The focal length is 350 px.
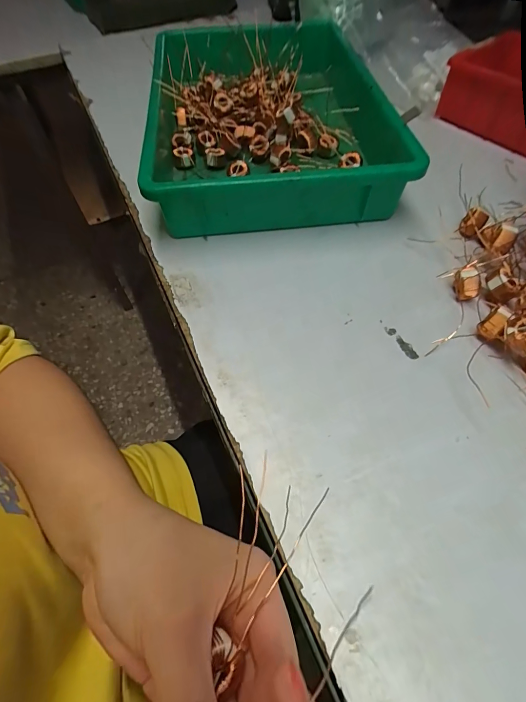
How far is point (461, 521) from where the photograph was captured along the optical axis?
203 millimetres

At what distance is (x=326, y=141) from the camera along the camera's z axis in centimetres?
39.3

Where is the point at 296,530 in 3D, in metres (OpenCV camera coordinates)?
(0.019, 0.104, 0.204)

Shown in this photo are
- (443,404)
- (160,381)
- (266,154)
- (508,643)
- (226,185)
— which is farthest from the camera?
(160,381)

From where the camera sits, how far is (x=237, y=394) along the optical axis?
251 millimetres

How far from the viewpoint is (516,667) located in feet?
0.55

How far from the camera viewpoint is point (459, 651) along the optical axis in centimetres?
17.2

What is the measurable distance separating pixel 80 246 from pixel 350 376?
1379 millimetres

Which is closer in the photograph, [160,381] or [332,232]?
[332,232]

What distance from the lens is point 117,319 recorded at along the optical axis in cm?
120.4

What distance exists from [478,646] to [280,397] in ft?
0.54

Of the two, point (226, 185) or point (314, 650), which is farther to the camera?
point (226, 185)

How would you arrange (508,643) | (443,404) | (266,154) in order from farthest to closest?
(266,154)
(443,404)
(508,643)

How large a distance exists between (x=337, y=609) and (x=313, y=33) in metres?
0.62

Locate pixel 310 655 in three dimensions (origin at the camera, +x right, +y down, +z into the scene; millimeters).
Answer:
(24, 158, 182)

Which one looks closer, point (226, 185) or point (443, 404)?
point (443, 404)

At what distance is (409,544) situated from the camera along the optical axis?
198 mm

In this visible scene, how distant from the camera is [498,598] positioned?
184 millimetres

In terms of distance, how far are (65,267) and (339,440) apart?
4.896ft

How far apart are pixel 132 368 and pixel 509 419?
1026 millimetres

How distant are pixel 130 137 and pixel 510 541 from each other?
857 millimetres

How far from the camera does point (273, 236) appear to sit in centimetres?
34.0

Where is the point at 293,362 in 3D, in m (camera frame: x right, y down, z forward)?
(0.023, 0.009, 0.266)
